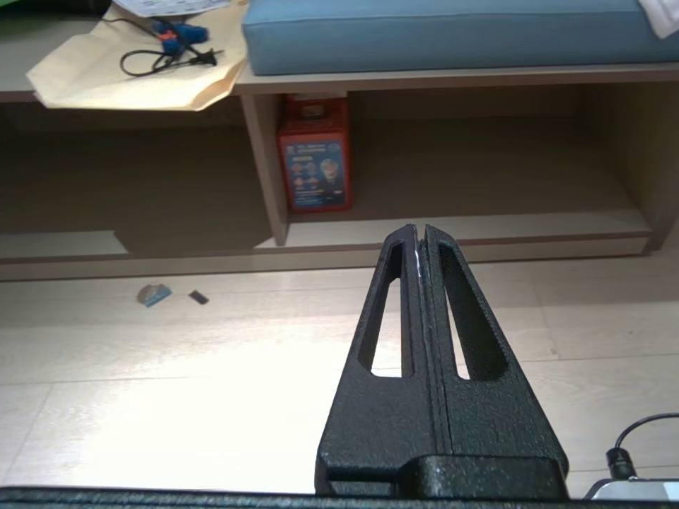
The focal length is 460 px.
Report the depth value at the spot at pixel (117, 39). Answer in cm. 83.5 centimeters or so.
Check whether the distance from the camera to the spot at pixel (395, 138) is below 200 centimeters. yes
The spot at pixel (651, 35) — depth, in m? Somewhere near 0.662 meters.
